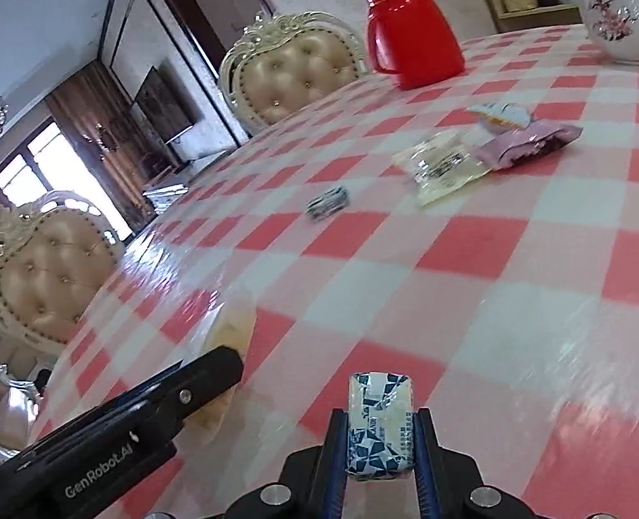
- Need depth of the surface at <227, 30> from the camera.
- 246.8 centimeters.
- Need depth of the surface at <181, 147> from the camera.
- 406.8 centimeters.
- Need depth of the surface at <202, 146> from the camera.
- 360.1 centimeters.
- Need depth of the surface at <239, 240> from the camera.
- 41.0 centimeters.
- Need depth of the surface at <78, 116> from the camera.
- 431.7 centimeters.
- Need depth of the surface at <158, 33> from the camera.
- 261.3 centimeters.
